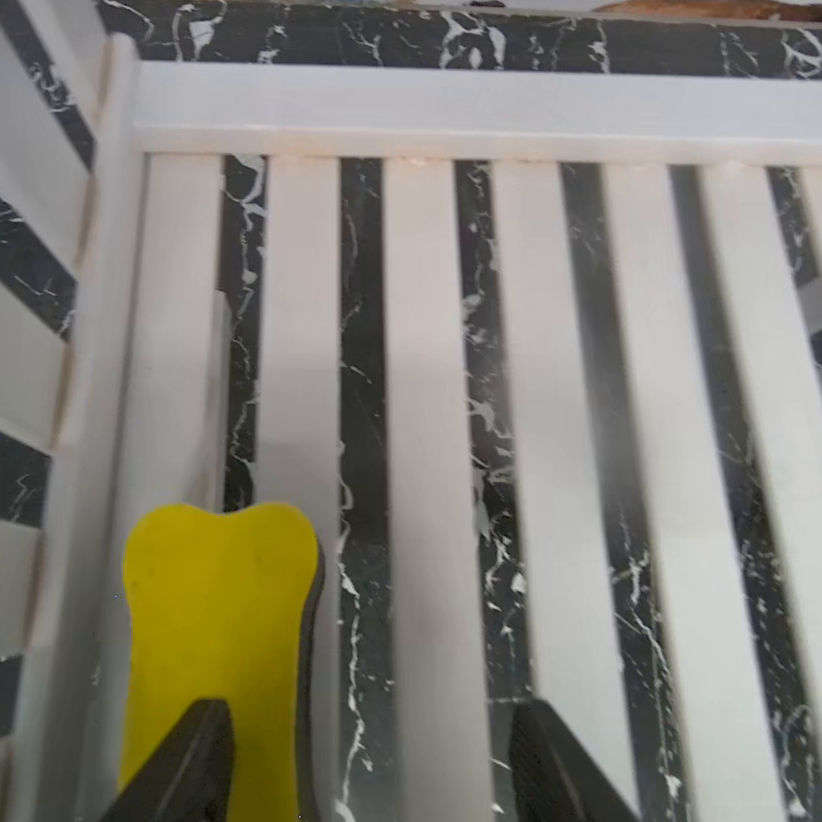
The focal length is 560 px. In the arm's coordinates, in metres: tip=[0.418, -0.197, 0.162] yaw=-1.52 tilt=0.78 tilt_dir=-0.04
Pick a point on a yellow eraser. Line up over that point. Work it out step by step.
Yellow eraser: at (218, 618)
Where the gripper would land: (347, 652)
Offset right in the picture: about -0.029 m
Offset up in the picture: about 0.017 m
Picture right, in the arm's axes = (cos(yaw), sin(yaw)) = (cos(-1.52), sin(-1.52)) = (0.051, -0.999)
Picture up, in the arm's axes = (-sin(yaw), cos(yaw)) = (0.999, 0.051)
Move = offset right * picture right + offset up * picture up = -0.029 * (0.051, -0.999) + 0.017 * (0.999, 0.051) = (0.016, 0.030) m
New position = tip + move = (0.418, -0.197) + (0.016, 0.030) = (0.434, -0.167) m
Distance to move = sqrt(0.016^2 + 0.030^2) = 0.034 m
Already lined up (within 0.02 m)? 0.034 >= 0.02, so no
